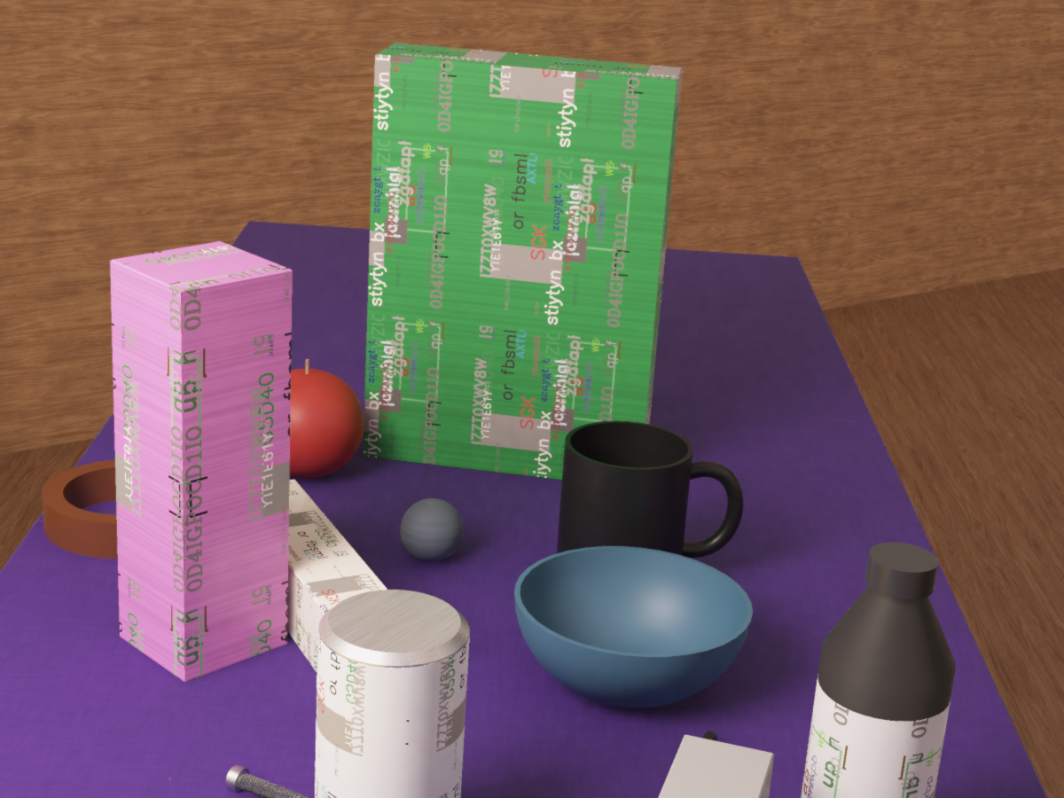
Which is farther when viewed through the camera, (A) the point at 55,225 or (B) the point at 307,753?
(A) the point at 55,225

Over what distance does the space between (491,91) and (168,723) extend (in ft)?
1.545

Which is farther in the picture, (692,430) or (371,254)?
(692,430)

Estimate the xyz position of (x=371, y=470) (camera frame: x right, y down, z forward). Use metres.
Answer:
(-0.114, 0.051, 1.203)

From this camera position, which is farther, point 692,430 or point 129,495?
point 692,430

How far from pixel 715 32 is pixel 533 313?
9.873 ft

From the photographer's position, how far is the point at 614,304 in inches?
45.54

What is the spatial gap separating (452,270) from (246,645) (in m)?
0.336

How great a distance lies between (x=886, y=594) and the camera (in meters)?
0.736

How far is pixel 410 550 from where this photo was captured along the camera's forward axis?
1.061m

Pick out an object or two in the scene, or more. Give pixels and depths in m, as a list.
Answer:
- bowl [632,620]: 0.985 m
- bottle [882,686]: 0.734 m

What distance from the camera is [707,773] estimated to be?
718mm

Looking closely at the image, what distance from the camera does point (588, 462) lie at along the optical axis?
3.291 ft

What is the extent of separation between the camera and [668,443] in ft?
3.468

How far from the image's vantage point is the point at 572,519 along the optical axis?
3.360 ft

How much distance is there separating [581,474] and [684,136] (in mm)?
3163

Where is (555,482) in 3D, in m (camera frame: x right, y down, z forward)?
(0.017, 0.059, 1.203)

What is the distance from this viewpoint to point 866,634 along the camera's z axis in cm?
74.1
